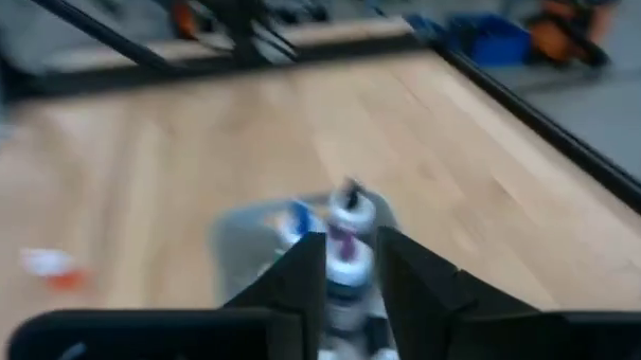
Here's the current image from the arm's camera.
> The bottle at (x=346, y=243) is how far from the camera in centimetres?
20.0
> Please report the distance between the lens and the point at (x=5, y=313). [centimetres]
28.0
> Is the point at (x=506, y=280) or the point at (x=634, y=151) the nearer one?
point at (x=506, y=280)
